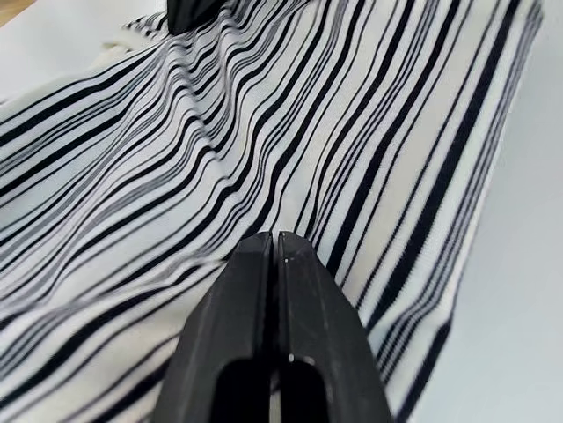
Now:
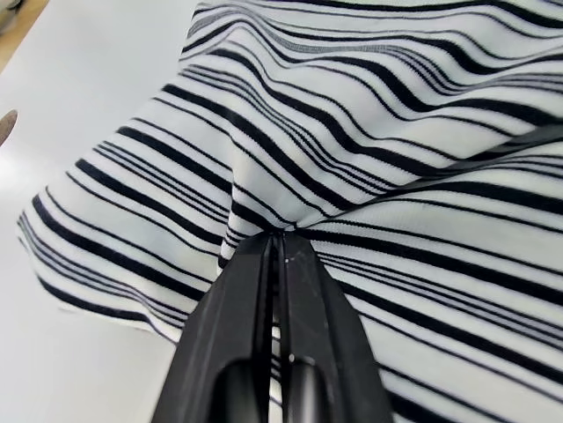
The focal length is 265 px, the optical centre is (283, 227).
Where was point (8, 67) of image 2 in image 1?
out of view
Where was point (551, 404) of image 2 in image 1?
out of view
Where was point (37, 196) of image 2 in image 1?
out of view
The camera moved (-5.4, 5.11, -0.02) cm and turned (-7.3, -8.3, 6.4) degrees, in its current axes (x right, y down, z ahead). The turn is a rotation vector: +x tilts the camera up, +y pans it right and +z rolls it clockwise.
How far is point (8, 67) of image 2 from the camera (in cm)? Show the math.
Same point in image 1: out of view, so can't triangulate
Estimated depth ~ 30.1 cm
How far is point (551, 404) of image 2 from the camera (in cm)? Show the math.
Same point in image 1: out of view, so can't triangulate
Estimated depth ~ 6.7 cm
